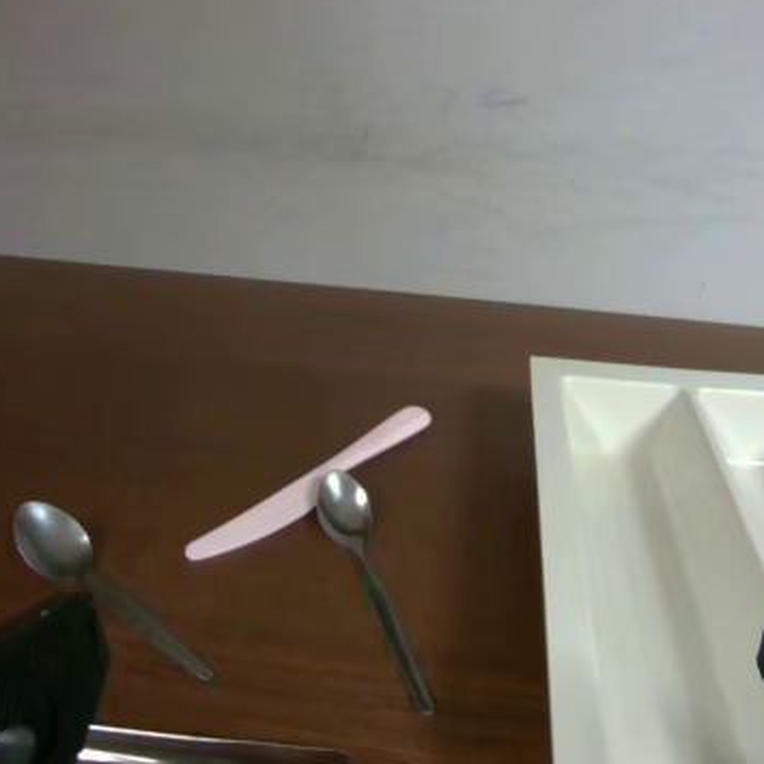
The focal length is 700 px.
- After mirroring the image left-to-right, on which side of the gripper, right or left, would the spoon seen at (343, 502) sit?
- right
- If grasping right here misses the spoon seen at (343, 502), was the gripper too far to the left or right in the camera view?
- right
